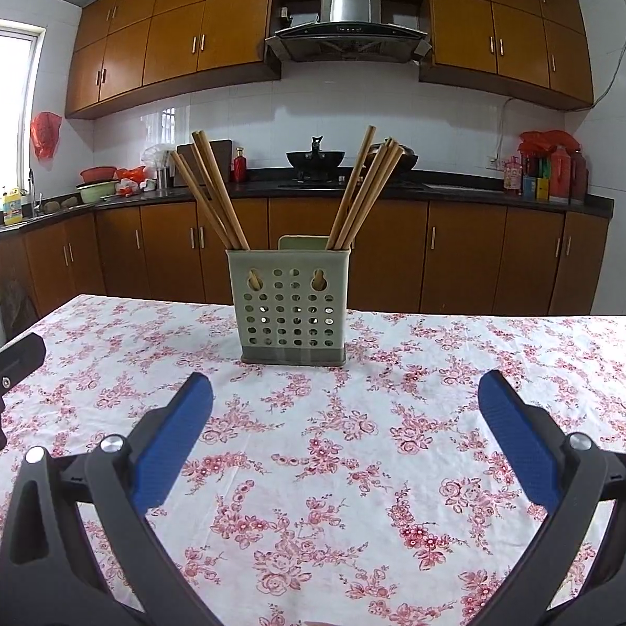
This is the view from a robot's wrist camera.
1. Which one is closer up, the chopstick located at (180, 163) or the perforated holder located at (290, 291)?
the chopstick
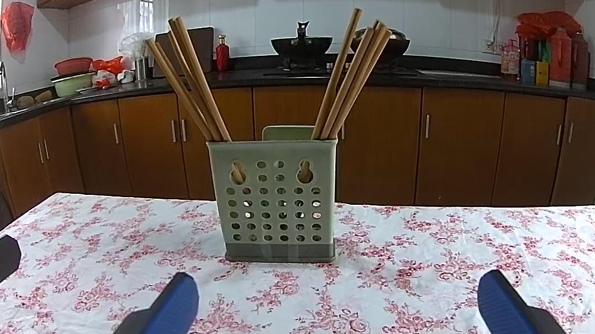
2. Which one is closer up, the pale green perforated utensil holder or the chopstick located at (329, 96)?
the chopstick
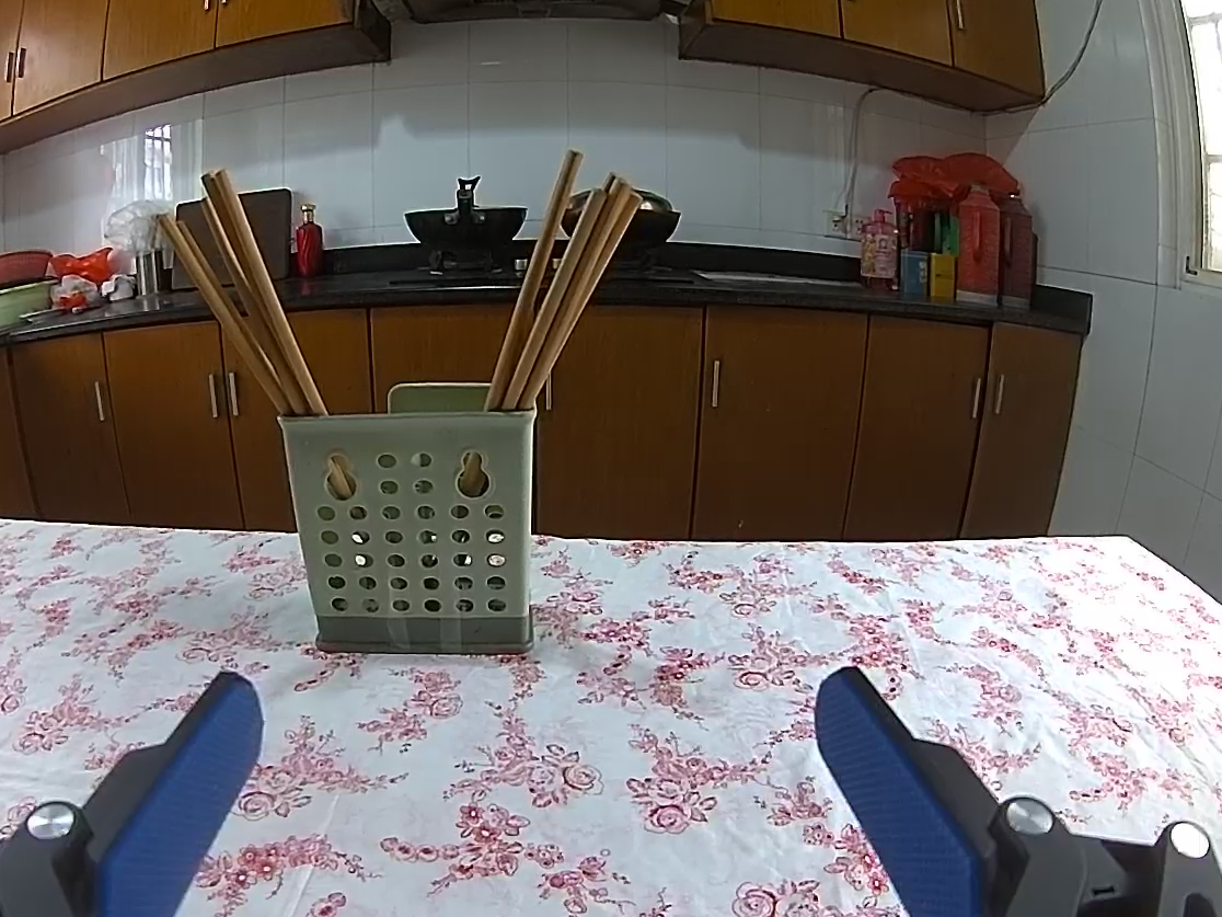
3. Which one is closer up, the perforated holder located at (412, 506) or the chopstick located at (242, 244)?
the chopstick
